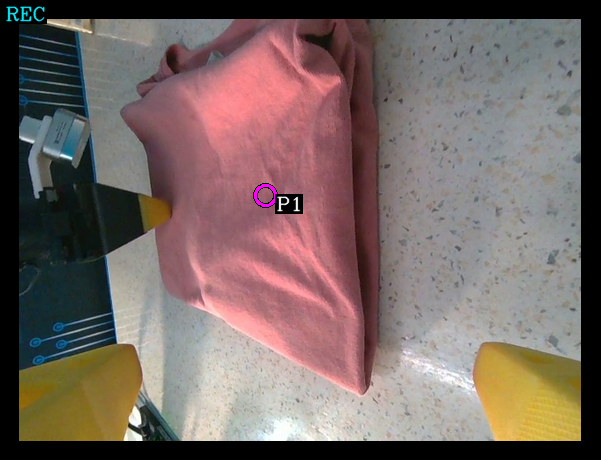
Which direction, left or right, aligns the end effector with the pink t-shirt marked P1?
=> Left
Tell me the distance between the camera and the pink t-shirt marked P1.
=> 8 inches
